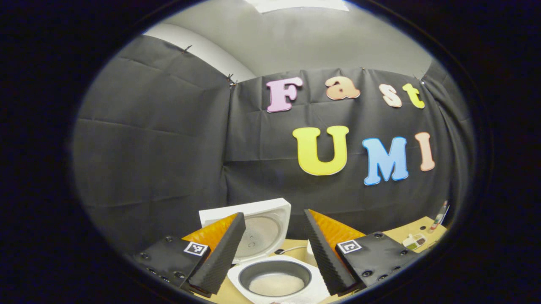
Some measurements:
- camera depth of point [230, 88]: 120.5 cm.
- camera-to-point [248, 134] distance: 100.1 cm.
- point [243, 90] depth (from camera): 113.4 cm.
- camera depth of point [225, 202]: 95.7 cm.
